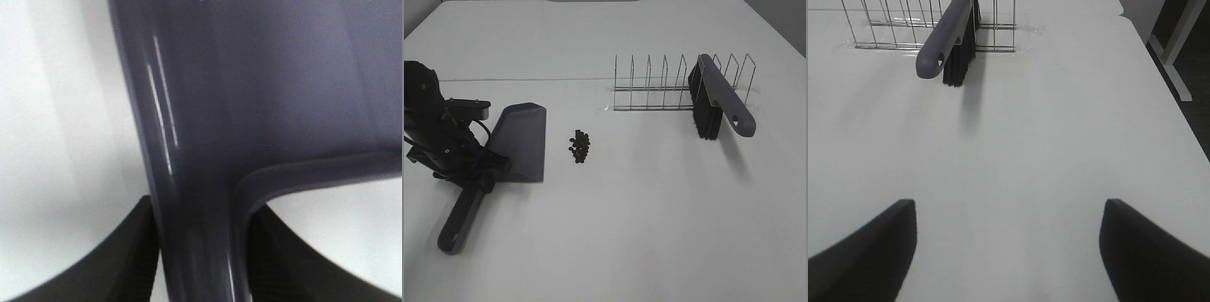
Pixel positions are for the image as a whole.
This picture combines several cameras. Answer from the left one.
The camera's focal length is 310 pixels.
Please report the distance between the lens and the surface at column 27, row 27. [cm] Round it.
11
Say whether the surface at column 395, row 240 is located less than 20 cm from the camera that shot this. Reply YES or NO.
YES
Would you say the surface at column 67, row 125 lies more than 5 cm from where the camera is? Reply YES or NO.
YES
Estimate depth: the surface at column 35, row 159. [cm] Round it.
12
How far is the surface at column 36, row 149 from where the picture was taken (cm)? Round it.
12
